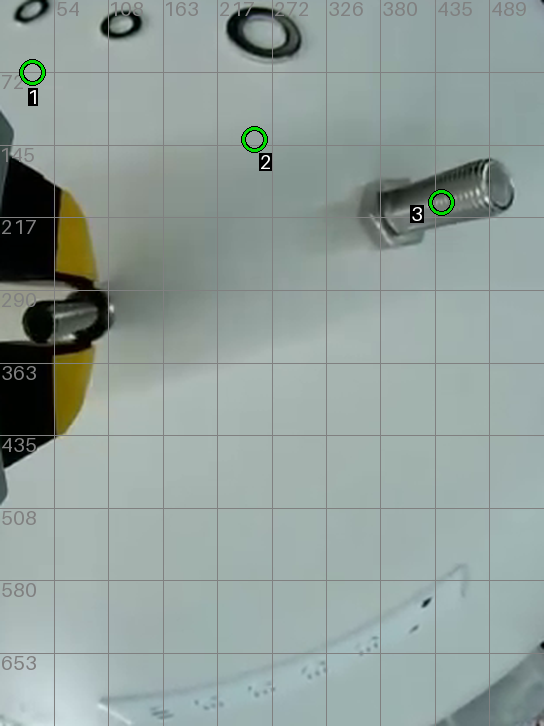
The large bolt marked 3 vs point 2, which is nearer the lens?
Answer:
large bolt marked 3
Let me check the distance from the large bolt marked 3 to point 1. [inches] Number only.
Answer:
6.8
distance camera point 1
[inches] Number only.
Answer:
3.7
